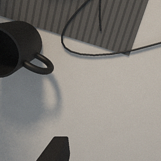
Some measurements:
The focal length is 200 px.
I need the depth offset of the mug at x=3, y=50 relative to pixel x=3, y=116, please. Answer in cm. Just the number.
-5.7
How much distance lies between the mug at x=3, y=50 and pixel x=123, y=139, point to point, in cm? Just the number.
26.9
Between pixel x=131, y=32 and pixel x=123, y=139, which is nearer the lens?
pixel x=131, y=32
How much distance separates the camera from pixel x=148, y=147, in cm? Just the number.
39.5
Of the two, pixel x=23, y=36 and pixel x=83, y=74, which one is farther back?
pixel x=83, y=74
